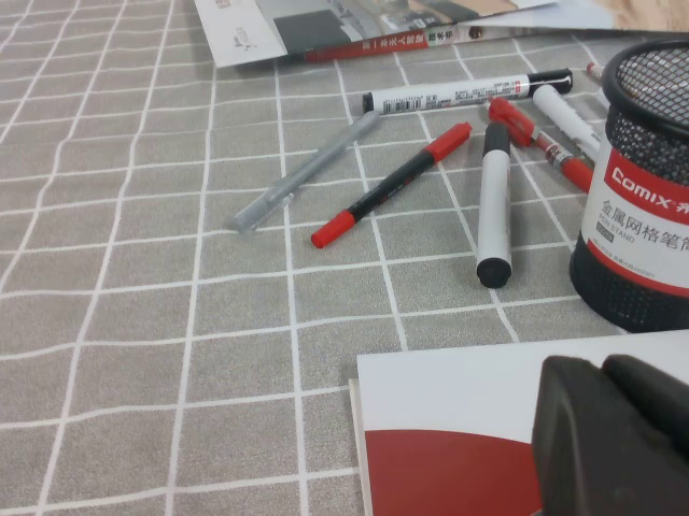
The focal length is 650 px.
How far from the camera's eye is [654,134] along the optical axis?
23.4cm

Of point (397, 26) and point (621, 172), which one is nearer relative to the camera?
point (621, 172)

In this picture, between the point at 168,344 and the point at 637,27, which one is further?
the point at 637,27

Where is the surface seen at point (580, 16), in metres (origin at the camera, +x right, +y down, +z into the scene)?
(0.190, -0.196, 0.514)

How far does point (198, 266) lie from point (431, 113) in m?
0.204

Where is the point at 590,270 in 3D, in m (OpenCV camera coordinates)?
(0.113, 0.001, 0.294)

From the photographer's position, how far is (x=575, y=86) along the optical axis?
0.466 meters

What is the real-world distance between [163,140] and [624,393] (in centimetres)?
39.4

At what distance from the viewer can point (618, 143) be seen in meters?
0.254

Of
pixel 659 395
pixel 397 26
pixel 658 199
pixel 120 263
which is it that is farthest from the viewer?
pixel 397 26

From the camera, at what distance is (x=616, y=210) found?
0.266 m

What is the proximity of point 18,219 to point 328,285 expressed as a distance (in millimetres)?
191

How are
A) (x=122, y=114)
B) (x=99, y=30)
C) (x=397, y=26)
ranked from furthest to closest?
(x=99, y=30) > (x=397, y=26) > (x=122, y=114)

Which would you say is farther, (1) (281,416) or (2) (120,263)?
(2) (120,263)

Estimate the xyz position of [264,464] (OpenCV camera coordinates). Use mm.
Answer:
(-28, 75, 248)

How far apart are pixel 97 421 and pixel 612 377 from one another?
223 mm

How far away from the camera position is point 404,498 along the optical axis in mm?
230

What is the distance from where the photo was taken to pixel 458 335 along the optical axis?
29.3 centimetres

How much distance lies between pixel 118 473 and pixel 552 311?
198 mm

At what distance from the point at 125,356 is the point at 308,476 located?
0.106m

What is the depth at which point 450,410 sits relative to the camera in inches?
10.07

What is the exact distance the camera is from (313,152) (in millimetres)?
421

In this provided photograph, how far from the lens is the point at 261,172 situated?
40.4cm
